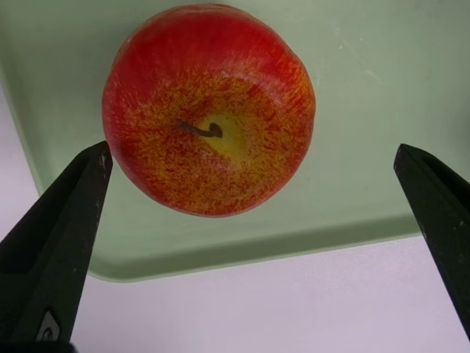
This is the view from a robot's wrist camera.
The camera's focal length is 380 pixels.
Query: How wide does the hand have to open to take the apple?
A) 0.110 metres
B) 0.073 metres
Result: B
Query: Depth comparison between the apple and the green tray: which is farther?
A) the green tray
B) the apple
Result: A
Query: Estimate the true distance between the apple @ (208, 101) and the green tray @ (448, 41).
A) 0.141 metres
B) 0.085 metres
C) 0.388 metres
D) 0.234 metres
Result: A
